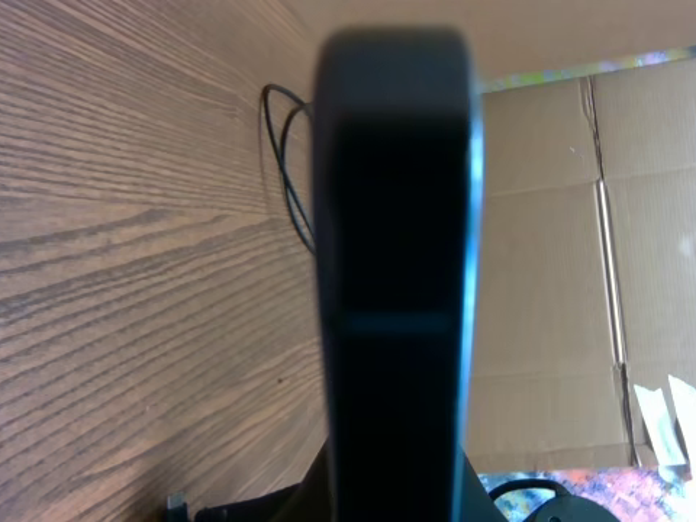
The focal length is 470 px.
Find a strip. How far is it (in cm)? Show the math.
Location: (651, 400)
Edges: (647, 388), (672, 464)
Size in the image = √((672 - 647)² + (464 - 388)²) = 80 px
Actual size ≈ 17.1 cm
Distance = focal length × actual size / size in the image = 470 × 17.1 / 80 = 100.5 cm
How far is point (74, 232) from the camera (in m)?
0.215
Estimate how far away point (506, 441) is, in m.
1.029
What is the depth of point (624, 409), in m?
0.989
